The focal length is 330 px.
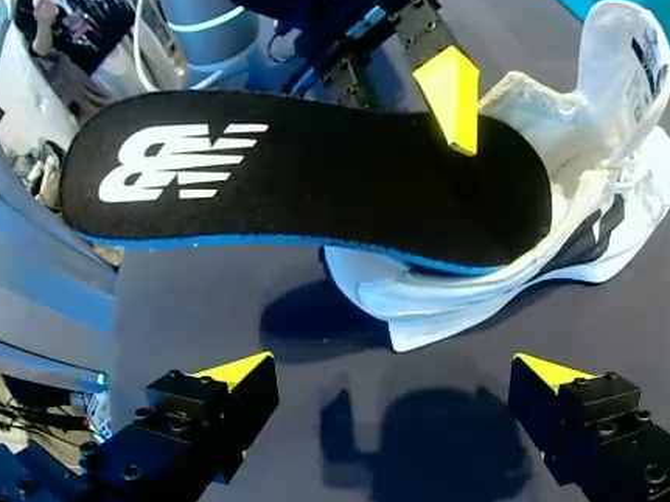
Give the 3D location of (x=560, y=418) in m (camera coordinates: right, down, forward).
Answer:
(0.059, 0.048, 0.066)

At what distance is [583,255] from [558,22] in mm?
404

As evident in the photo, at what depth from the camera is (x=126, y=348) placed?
0.902 feet

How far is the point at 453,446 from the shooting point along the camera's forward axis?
0.565ft

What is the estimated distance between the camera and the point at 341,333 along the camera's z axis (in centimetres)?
22.4

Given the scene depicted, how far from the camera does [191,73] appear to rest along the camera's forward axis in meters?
0.454

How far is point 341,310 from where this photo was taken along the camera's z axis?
0.231 metres

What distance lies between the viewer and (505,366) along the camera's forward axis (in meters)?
0.182

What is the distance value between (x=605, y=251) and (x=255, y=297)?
0.254 m

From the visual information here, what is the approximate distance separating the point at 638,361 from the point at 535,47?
1.205 feet

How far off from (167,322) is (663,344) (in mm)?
415

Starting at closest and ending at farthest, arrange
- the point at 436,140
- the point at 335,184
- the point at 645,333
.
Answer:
the point at 335,184, the point at 436,140, the point at 645,333

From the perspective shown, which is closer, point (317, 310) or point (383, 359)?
point (383, 359)

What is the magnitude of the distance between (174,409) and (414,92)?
328 millimetres

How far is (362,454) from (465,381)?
84mm

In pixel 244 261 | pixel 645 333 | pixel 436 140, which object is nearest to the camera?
pixel 436 140

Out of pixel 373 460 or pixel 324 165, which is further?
pixel 373 460

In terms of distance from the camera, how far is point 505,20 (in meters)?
0.322

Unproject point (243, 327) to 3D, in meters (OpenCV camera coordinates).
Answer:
(-0.074, 0.059, 0.247)

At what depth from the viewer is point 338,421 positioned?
0.200 m

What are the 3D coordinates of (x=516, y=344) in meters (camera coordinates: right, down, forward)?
(0.117, 0.063, 0.185)

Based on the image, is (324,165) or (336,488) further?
(336,488)

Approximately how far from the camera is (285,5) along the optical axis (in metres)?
0.139
